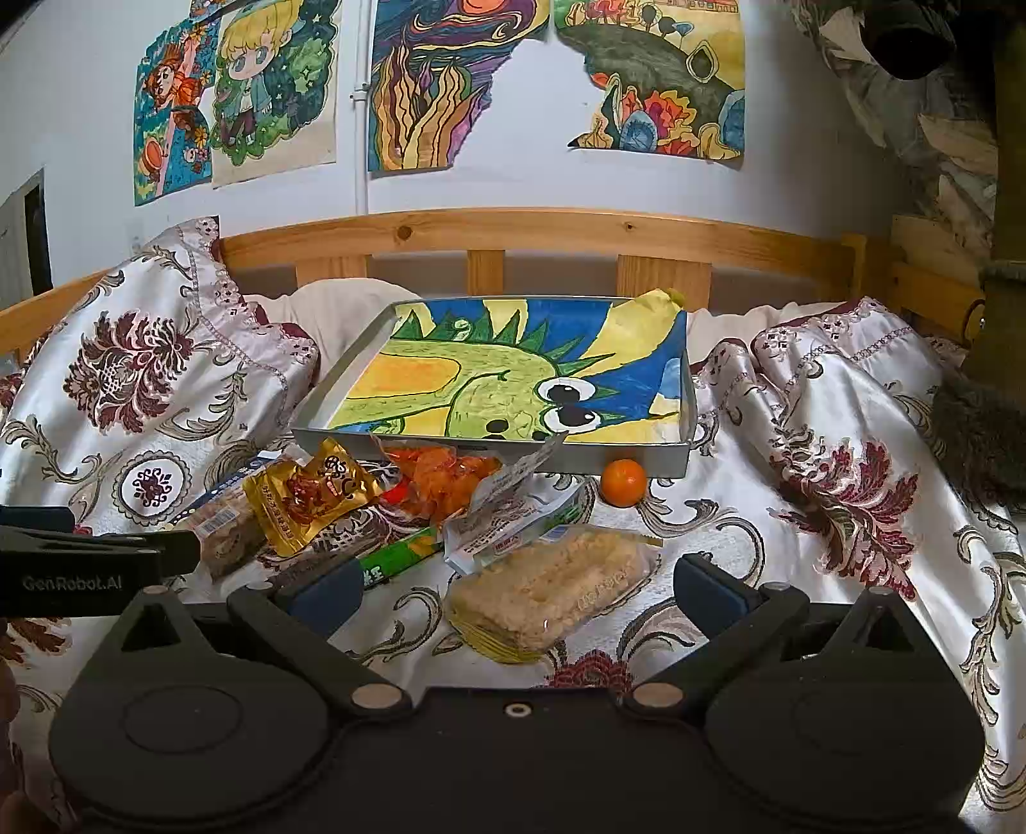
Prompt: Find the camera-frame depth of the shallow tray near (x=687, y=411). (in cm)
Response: 37.8

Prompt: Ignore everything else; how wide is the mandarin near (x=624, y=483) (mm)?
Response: 35

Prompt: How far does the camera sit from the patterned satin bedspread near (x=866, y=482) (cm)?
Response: 27.8

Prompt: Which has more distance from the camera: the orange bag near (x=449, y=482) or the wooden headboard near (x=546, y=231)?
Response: wooden headboard

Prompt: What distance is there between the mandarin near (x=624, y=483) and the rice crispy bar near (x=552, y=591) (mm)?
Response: 126

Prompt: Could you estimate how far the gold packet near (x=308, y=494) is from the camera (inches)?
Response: 12.9

